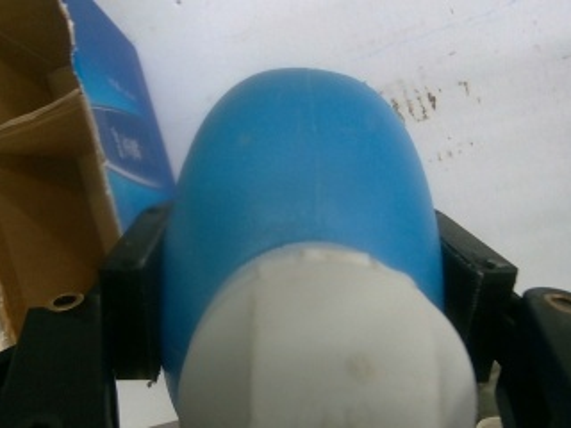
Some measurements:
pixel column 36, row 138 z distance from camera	26.5 centimetres
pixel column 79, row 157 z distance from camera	37.8 centimetres
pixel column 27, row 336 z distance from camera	5.9 centimetres
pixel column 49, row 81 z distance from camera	37.1 centimetres
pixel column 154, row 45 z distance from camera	37.8 centimetres
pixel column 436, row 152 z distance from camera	39.0 centimetres
